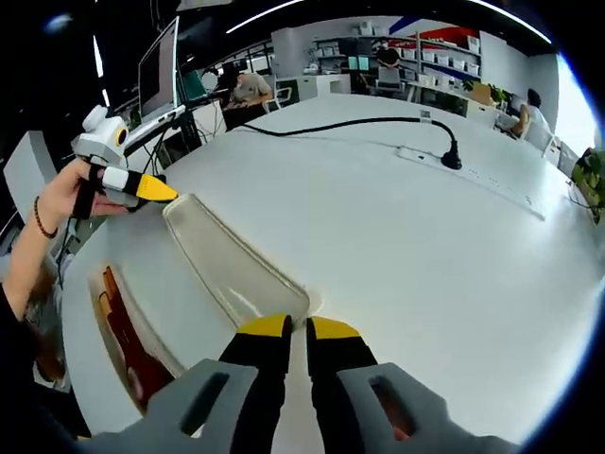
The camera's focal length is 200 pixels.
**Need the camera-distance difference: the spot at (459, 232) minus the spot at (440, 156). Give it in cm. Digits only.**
-10.7

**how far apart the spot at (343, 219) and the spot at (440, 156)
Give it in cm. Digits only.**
23.3

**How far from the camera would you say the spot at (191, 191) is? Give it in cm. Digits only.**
27.7

